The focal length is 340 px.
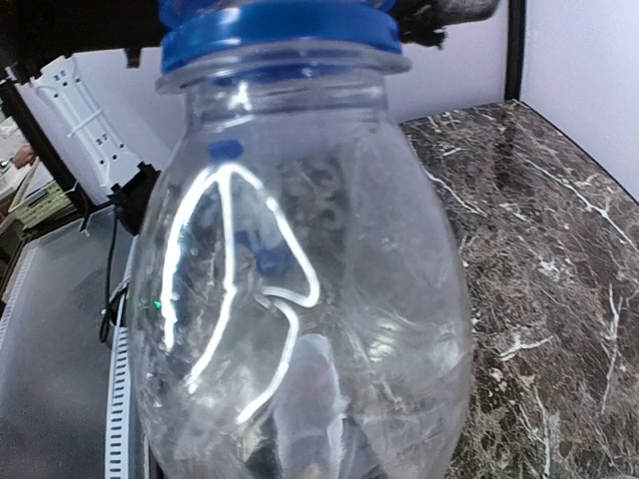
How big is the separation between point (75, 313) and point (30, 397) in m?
0.17

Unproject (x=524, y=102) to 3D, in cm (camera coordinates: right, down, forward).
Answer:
(49.2, -31.7, 63.6)

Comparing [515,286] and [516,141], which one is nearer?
[515,286]

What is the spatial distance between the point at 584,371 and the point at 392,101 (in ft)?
1.89

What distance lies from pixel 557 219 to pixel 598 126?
24.8cm

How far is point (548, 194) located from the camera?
0.43 meters

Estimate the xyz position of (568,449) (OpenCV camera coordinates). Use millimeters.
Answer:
(248, 201, 220)

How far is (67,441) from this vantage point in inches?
12.72

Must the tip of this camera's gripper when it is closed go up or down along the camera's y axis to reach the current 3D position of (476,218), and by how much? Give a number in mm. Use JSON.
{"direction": "up", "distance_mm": 83}

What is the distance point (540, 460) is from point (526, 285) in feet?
0.66

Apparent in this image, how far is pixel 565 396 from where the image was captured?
25.6 cm

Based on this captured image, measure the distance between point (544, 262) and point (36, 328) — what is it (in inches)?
31.89

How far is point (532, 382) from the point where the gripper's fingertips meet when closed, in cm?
30.6

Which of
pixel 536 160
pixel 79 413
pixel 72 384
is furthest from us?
pixel 536 160

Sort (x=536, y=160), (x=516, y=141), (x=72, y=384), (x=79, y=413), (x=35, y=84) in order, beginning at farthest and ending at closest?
(x=516, y=141)
(x=536, y=160)
(x=72, y=384)
(x=79, y=413)
(x=35, y=84)

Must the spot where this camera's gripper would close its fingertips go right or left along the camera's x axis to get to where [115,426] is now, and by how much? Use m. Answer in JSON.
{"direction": "left", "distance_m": 0.240}

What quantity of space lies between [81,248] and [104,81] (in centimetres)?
33.1

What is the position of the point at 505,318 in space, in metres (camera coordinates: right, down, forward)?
(0.217, 0.087, 0.332)

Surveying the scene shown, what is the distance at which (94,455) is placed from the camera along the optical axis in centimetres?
30.8

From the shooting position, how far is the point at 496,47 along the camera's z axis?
0.58m

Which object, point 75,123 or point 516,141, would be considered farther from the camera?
point 516,141

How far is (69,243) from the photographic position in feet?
2.01

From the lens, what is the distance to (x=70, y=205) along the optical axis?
697 mm

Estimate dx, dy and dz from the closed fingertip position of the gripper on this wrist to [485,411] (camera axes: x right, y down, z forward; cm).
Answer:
(17.0, 11.4, 18.1)

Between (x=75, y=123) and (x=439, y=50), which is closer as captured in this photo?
(x=75, y=123)

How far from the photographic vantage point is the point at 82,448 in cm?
31.5

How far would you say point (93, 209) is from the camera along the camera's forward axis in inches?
26.24
